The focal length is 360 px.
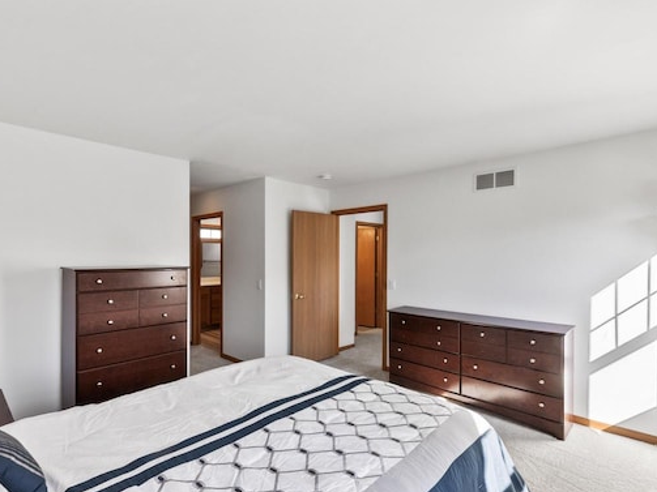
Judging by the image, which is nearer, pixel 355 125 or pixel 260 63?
pixel 260 63

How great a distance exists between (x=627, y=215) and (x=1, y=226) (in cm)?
501

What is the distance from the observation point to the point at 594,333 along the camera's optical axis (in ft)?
11.0

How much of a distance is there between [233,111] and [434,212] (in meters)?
2.66

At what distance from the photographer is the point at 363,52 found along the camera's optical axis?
1.85 metres

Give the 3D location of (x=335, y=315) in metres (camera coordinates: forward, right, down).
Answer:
(5.32, 0.07, 1.02)

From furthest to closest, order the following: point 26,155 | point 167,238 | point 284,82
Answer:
point 167,238
point 26,155
point 284,82

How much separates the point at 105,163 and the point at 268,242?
2044mm

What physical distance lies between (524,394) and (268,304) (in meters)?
2.81

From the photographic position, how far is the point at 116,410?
174cm

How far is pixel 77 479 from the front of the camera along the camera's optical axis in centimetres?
118

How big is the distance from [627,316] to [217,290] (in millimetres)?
5915

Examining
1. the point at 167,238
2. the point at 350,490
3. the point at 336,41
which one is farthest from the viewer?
the point at 167,238

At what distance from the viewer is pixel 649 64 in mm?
2100

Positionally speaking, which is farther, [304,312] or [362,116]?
[304,312]

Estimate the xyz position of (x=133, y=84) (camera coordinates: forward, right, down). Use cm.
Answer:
(207, -117, -97)

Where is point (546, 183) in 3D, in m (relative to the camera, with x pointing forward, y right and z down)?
(3.61, 2.02, -0.58)

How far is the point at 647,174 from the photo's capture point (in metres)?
3.16

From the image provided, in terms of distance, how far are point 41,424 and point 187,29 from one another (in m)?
1.94

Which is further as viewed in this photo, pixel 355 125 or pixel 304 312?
pixel 304 312

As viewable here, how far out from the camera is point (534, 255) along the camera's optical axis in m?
3.66

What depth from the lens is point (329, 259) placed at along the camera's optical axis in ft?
17.2

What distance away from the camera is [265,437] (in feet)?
5.01
